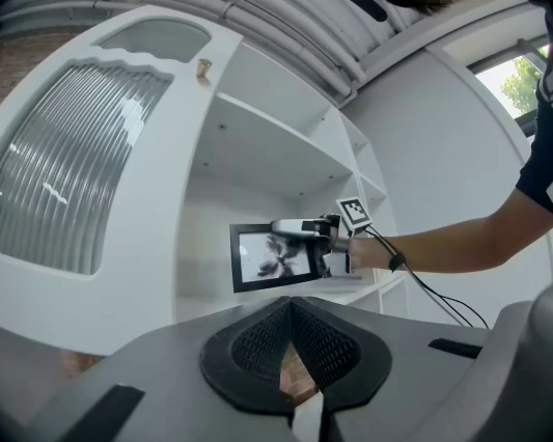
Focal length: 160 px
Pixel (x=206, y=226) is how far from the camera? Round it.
I'd estimate 37 cm.

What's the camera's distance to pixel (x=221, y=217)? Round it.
Pixel (x=221, y=217) sits about 40 cm away.

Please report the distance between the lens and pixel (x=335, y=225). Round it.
It's roughly 28 cm from the lens.

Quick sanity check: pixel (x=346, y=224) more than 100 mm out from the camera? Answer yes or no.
yes

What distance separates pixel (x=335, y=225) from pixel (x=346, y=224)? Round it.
Around 2 cm.

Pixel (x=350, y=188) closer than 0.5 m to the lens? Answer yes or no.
yes

